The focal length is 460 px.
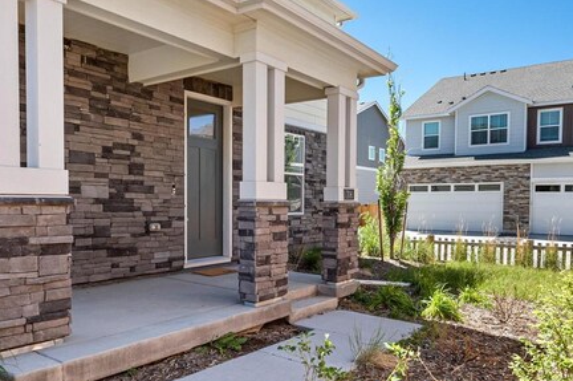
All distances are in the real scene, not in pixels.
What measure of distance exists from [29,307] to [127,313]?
4.14 ft

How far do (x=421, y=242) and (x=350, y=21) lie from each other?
5512 millimetres

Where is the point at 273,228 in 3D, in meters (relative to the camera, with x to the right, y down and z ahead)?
(-0.14, 0.43, 5.11)

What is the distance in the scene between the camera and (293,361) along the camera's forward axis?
396 centimetres

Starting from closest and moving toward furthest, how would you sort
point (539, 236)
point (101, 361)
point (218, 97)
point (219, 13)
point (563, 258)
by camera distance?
point (101, 361) < point (219, 13) < point (218, 97) < point (563, 258) < point (539, 236)

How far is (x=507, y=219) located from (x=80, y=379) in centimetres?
1799

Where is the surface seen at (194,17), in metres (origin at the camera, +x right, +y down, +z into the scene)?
(-0.91, -1.70, 4.71)

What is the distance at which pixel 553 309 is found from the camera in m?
4.36

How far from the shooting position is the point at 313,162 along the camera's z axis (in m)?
9.83

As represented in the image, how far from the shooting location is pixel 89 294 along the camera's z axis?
530 cm

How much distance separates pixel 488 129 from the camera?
1974cm

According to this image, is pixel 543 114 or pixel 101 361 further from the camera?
pixel 543 114

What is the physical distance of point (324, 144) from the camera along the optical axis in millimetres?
10159

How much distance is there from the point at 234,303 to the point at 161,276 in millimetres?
1899

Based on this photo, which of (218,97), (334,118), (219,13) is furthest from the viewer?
(218,97)

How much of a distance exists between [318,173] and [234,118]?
2.72 metres

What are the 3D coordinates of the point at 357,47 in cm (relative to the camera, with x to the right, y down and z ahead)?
(91, -183, 609)

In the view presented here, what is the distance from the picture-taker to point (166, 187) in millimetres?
6700

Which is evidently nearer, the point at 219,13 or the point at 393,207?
the point at 219,13

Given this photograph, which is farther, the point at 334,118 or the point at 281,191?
the point at 334,118

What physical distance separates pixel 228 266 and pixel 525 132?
16.0 metres

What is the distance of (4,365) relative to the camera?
300cm

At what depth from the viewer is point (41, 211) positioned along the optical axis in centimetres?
338
